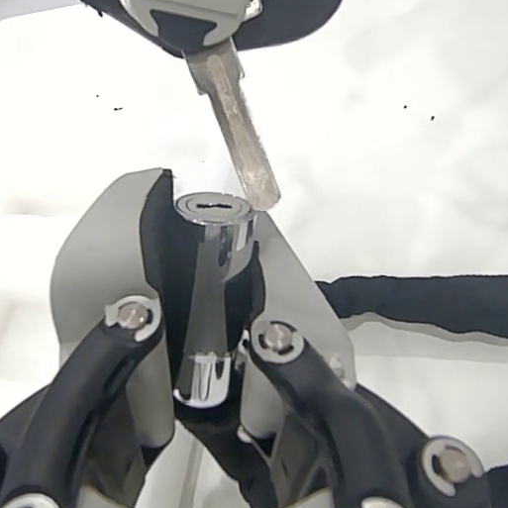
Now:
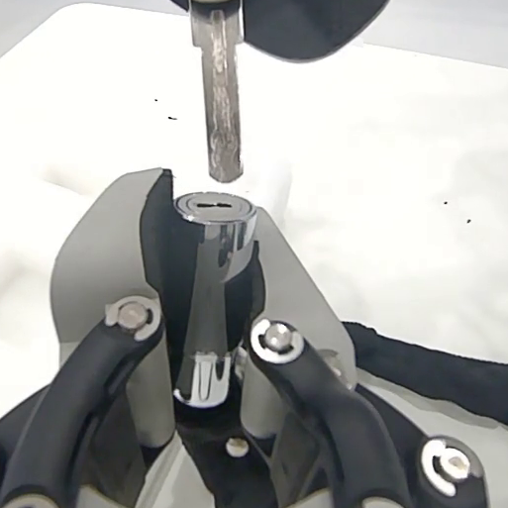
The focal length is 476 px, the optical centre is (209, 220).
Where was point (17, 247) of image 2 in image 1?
[2, 285]
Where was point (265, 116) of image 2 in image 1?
hidden
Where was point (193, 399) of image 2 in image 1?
moved
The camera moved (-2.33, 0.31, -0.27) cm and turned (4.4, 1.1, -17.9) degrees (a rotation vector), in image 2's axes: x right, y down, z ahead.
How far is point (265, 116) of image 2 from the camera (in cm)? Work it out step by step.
Same point in image 1: hidden, so can't triangulate
Depth: about 39.7 cm
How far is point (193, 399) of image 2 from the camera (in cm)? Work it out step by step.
Same point in image 1: it moved, so can't triangulate
Depth: about 11.3 cm
